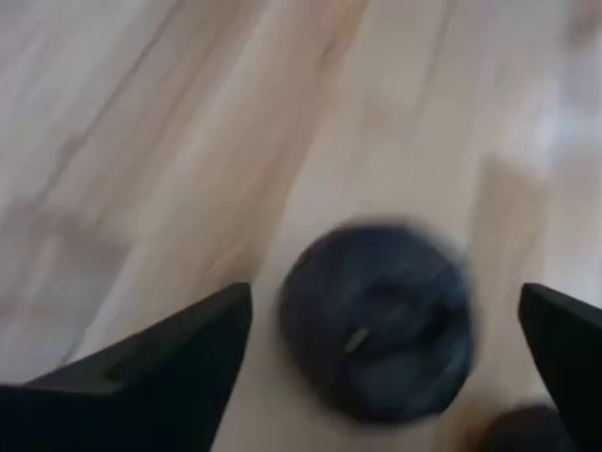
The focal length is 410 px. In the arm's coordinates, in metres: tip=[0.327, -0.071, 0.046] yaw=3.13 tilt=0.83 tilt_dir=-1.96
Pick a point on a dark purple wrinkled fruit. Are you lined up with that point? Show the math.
Dark purple wrinkled fruit: at (374, 306)
Where the gripper would land, going straight down: (388, 303)
Offset right in the image ≈ -0.004 m
Offset up in the image ≈ -0.001 m
Image right, in the arm's axes = (cos(yaw), sin(yaw)) = (cos(3.13), sin(3.13)) = (-1.000, 0.012)
Image up, in the arm's axes = (-sin(yaw), cos(yaw)) = (-0.012, -1.000)
Move = offset right · image right + offset up · image up = -0.004 · (-1.000, 0.012) + (-0.001) · (-0.012, -1.000) = (0.004, 0.001) m
Goal = tip + move = (0.327, -0.071) + (0.004, 0.001) = (0.331, -0.070) m
Length of the move = √(0.004² + 0.001²) = 0.004 m
Lined up (within 0.02 m)? 0.004 < 0.02, so yes
